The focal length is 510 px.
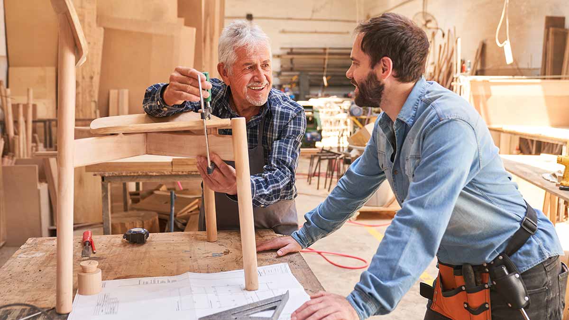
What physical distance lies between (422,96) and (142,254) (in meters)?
1.15

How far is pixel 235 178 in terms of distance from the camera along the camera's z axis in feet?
5.63

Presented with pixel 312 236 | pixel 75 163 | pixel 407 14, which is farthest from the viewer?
pixel 407 14

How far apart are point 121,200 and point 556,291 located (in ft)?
15.3

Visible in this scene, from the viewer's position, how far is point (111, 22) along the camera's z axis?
5758mm

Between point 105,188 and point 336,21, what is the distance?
13521 mm

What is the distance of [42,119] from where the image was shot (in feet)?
19.6

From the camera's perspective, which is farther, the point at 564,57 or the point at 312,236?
the point at 564,57

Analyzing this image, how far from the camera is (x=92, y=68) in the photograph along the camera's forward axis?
5.67 metres

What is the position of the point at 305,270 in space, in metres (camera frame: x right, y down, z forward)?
(0.07, 0.38, 1.72)

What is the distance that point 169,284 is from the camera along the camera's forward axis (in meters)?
1.58

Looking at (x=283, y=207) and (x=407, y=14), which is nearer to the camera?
(x=283, y=207)

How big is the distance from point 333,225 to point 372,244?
3615 millimetres

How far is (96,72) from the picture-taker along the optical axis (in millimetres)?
5691

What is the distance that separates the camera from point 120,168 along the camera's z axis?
11.4 feet

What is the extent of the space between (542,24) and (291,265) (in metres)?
8.25

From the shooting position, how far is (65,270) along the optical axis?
1.37m

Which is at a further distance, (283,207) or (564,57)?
(564,57)

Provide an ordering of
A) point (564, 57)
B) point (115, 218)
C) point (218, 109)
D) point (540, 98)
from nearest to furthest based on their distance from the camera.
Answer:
point (218, 109) → point (115, 218) → point (540, 98) → point (564, 57)

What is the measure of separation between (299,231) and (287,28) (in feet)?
47.5

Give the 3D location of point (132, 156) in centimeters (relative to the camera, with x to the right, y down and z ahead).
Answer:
(-49, -1, 162)

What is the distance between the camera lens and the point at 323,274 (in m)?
4.57

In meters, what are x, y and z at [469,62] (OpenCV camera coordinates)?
(3.16, -1.66, 8.63)
